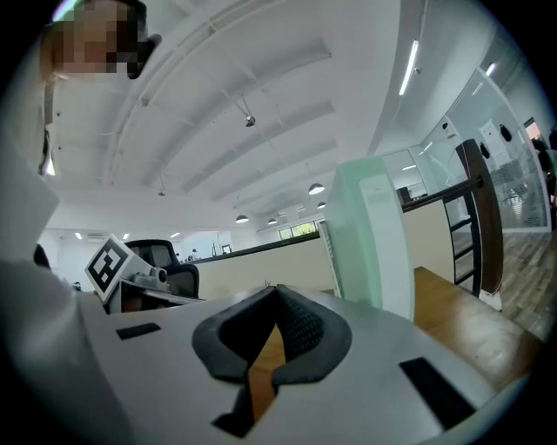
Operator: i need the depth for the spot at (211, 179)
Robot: Looks like 161.1 inches.
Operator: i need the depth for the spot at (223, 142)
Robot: Looks like 112.3 inches.
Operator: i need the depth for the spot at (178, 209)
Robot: Looks like 163.9 inches.
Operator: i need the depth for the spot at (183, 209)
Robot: Looks like 170.1 inches.
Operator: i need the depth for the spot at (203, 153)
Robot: Looks like 115.6 inches.
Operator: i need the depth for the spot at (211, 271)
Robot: Looks like 34.8 inches.
